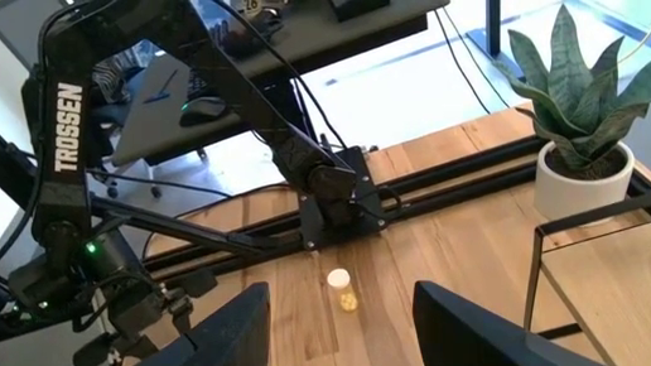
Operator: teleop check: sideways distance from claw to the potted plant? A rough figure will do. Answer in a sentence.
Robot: It's 28 cm right.
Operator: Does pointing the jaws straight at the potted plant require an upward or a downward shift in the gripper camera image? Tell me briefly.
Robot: Should be up.
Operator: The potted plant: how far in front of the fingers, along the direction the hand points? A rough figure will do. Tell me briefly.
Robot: Roughly 35 cm.
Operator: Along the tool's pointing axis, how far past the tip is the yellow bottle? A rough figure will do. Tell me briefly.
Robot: 35 cm forward.
